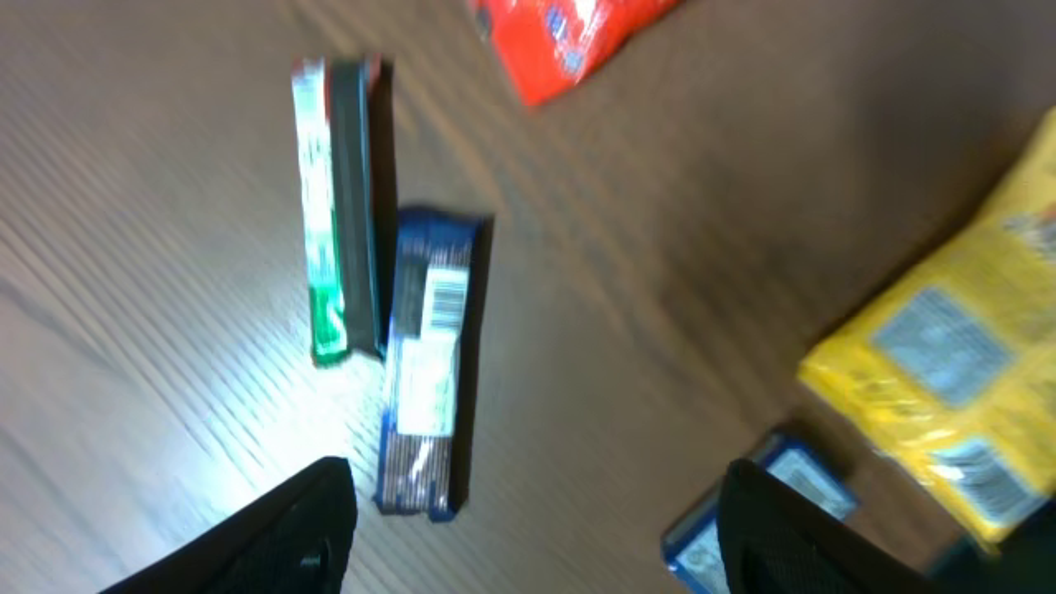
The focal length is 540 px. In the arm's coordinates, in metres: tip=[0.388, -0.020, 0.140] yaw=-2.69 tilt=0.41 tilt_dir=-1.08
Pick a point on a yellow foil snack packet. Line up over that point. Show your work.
Yellow foil snack packet: at (933, 370)
Spot straight below the gripper: (534, 355)
Gap right in the image ~ 0.160 m
Gap up in the image ~ 0.000 m
Image right, in the arm's axes = (cos(yaw), sin(yaw)) = (cos(-2.69), sin(-2.69)) = (-0.900, -0.436)
Image up, in the arm's axes = (-sin(yaw), cos(yaw)) = (0.436, -0.900)
Move = gap right * image right + gap up * image up = 0.160 * (-0.900, -0.436) + 0.000 * (0.436, -0.900) = (-0.144, -0.070) m
New position = tip + move = (0.388, -0.020) + (-0.144, -0.070) = (0.244, -0.090) m
Distance to move = sqrt((-0.144)**2 + (-0.070)**2) = 0.160 m
Already lined up (within 0.02 m)? 0.160 >= 0.02, so no
